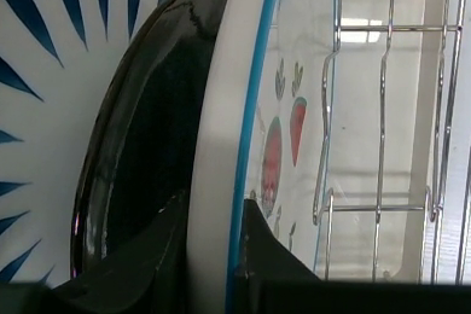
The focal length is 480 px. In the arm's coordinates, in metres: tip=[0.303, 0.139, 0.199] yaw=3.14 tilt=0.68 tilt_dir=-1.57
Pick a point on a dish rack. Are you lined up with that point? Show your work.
Dish rack: pixel (455, 117)
Where the gripper would land if it went straight down: (215, 202)
Offset right in the picture ~ 0.159 m
Offset up in the picture ~ 0.001 m
Picture right, in the arm's axes = (cos(yaw), sin(yaw)) = (cos(3.14), sin(3.14)) = (-1.000, 0.002)
Picture up, in the arm's axes = (-sin(yaw), cos(yaw)) = (-0.002, -1.000)
Move = offset right * picture right + offset up * picture up = 0.159 * (-1.000, 0.002) + 0.001 * (-0.002, -1.000) = (-0.159, -0.001) m
New position = tip + move = (0.303, 0.139) + (-0.159, -0.001) = (0.144, 0.138) m
Length of the move = sqrt((-0.159)**2 + (-0.001)**2) = 0.159 m
Lined up (within 0.02 m)? 0.159 >= 0.02, so no
